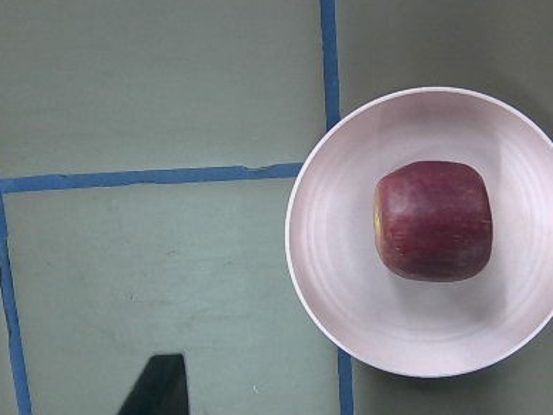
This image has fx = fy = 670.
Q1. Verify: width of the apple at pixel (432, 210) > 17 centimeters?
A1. No.

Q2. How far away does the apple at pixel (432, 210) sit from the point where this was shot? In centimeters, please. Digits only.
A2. 38.6

